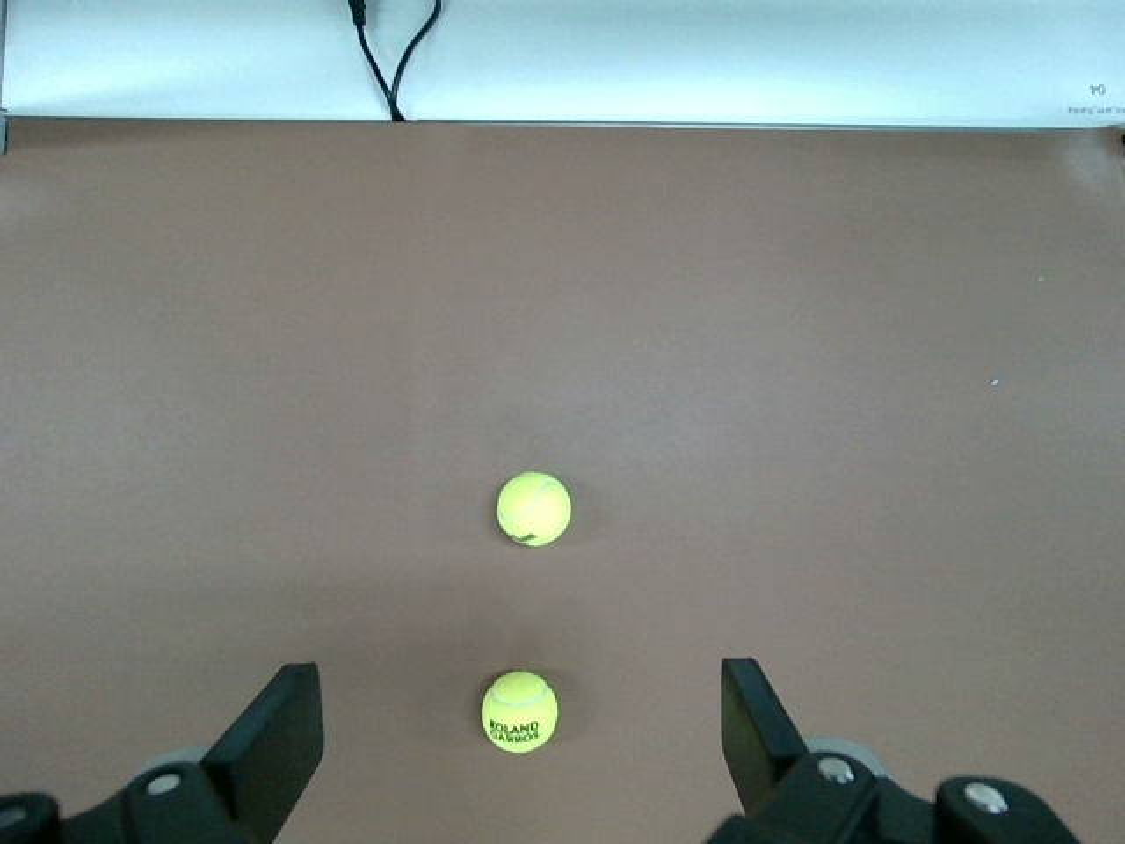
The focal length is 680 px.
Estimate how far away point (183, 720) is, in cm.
64.7
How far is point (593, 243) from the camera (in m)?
0.68
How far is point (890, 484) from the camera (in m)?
0.68
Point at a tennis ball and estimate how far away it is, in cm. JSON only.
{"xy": [521, 707], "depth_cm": 59.5}
